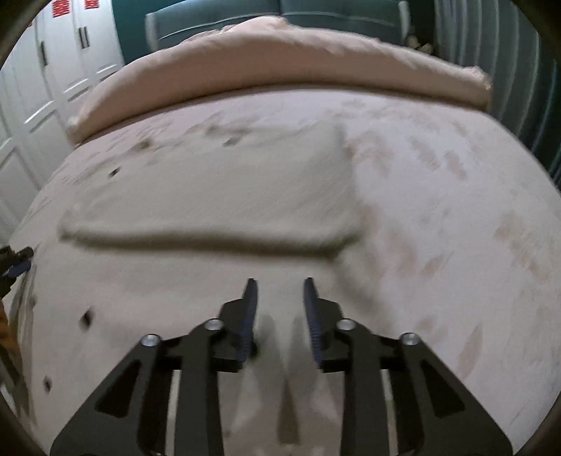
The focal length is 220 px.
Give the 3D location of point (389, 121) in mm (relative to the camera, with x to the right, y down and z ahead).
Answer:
(179, -176, 289)

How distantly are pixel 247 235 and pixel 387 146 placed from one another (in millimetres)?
214

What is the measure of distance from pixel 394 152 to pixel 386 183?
72 mm

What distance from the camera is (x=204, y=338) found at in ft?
0.227

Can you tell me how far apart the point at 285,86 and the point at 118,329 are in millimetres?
539

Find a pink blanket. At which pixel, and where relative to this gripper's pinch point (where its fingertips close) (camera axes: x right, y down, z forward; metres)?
(281, 67), offset (0.000, -0.443, 0.301)

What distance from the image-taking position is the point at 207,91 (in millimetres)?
469

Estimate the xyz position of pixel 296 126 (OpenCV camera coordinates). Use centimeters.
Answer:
(2.3, -14.5, 28.0)

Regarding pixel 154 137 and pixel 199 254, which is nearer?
pixel 199 254

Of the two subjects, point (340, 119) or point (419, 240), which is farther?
point (340, 119)

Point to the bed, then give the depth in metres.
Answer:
[438, 218], 0.162 metres

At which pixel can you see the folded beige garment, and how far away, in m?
(224, 196), 0.197 m

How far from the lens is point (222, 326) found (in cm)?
7.6

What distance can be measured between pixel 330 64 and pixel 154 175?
0.485 meters

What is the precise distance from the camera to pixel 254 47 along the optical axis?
390 mm

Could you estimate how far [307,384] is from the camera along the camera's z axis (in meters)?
0.097

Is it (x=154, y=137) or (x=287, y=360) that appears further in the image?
(x=154, y=137)

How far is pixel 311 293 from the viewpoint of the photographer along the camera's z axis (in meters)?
0.103

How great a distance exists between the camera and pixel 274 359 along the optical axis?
0.109 m

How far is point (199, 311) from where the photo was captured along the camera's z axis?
0.132 metres
